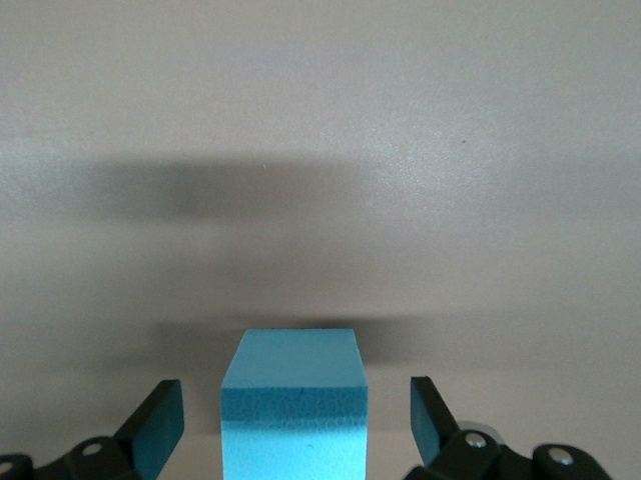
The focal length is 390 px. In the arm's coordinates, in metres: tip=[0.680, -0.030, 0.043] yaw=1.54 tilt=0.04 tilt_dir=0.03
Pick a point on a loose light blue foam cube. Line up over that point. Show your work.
Loose light blue foam cube: at (291, 405)
Spot straight below the gripper: (297, 382)
Offset right in the image: about -0.002 m
Offset up in the image: about -0.004 m
Image right, in the arm's axes = (cos(yaw), sin(yaw)) = (cos(1.54), sin(1.54)) = (0.031, 1.000)
Image up, in the arm's axes = (-sin(yaw), cos(yaw)) = (-1.000, 0.031)
Move = offset right * image right + offset up * image up = -0.002 * (0.031, 1.000) + (-0.004) * (-1.000, 0.031) = (0.004, -0.002) m
Target = tip + move = (0.680, -0.030) + (0.004, -0.002) = (0.684, -0.032) m
Distance to move = sqrt(0.004^2 + (-0.002)^2) = 0.004 m
Lined up before moving (within 0.02 m)? 0.004 < 0.02, so yes
